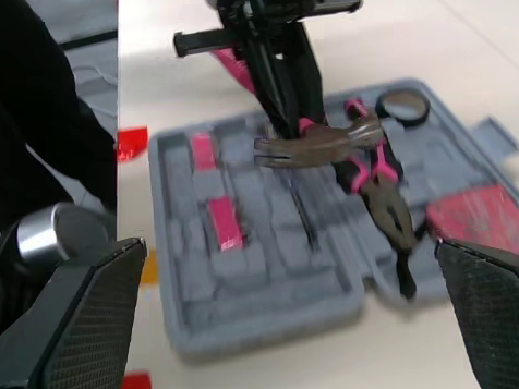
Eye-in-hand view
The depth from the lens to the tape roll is 36 cm.
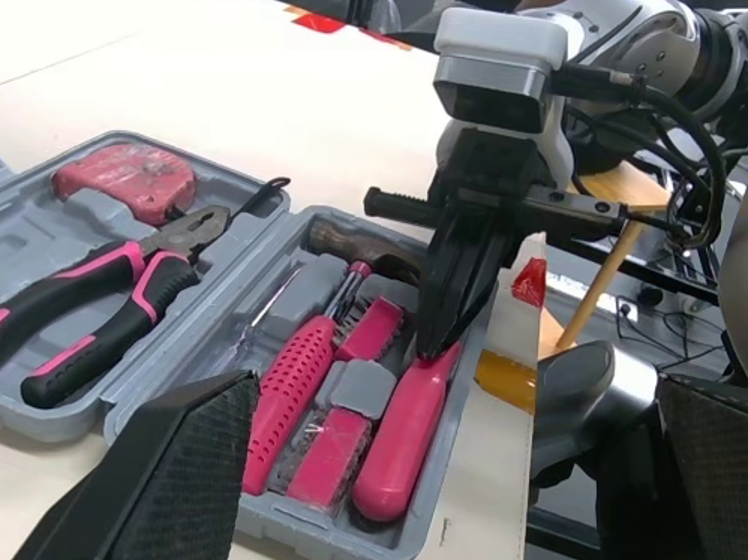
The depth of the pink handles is 24 cm.
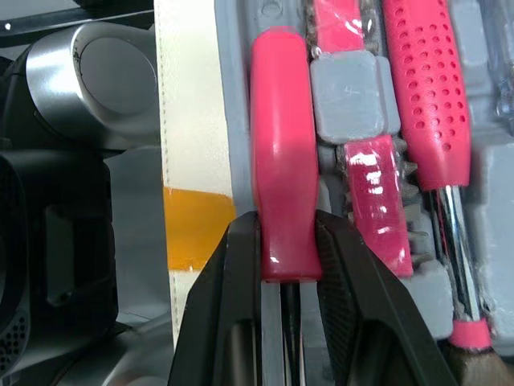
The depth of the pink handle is 10 cm.
